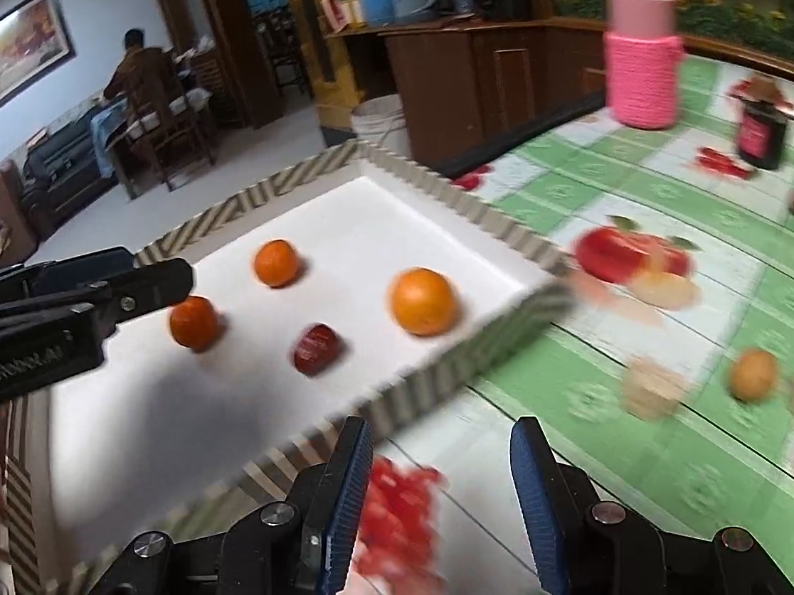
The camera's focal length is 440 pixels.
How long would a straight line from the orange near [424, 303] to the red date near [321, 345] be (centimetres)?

approx 5.6 cm

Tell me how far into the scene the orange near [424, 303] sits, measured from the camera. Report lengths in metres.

Looks like 0.212 m.

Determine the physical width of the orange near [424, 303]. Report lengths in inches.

Something like 1.3 in.

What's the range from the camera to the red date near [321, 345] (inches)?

About 8.5 in from the camera.

